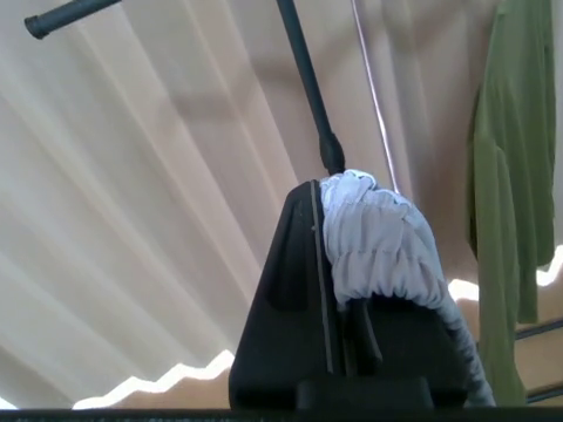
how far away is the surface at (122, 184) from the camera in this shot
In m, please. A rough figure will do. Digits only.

0.75

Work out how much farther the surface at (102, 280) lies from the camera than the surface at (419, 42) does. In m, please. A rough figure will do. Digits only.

0.22

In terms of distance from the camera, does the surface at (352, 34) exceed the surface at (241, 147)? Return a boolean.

false

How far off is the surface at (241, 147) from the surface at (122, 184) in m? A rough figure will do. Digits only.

0.24

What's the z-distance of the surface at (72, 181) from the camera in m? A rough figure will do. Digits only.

0.73

